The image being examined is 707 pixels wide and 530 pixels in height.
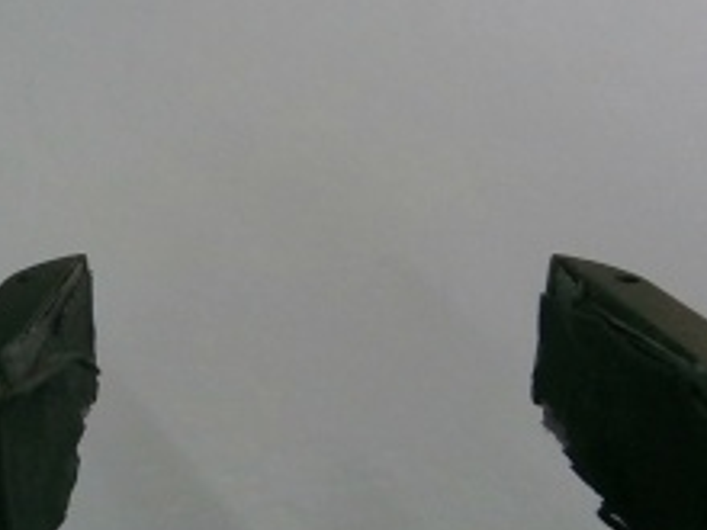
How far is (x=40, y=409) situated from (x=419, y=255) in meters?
0.17

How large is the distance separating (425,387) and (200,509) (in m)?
0.07

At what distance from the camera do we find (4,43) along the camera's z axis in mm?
234

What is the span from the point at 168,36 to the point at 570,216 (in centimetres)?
16.1

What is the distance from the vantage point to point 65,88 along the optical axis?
9.08 inches

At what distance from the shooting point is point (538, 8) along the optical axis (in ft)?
1.09

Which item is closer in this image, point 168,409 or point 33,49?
point 168,409

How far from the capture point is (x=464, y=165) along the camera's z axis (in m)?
0.26

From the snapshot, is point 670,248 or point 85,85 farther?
point 670,248

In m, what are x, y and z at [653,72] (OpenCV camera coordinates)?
(0.130, -0.085, 0.326)

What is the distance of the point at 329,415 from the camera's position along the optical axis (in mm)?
192

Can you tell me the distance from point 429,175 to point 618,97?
10.6 centimetres

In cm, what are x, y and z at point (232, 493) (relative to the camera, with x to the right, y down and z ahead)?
(-3.1, 5.8, 17.4)

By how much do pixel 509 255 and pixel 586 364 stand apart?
0.15 m

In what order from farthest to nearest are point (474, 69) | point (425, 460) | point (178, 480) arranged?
point (474, 69) → point (425, 460) → point (178, 480)

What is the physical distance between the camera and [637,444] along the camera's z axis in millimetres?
85

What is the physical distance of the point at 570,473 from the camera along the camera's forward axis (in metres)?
0.20

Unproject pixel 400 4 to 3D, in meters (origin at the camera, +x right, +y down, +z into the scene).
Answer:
(0.019, -0.112, 0.305)

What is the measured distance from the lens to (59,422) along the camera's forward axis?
0.267 ft

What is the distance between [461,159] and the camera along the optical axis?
0.26 metres

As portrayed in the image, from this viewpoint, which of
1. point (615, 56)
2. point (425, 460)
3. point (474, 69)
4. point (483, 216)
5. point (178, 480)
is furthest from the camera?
point (615, 56)

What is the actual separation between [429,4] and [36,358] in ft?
0.90

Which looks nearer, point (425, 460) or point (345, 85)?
point (425, 460)
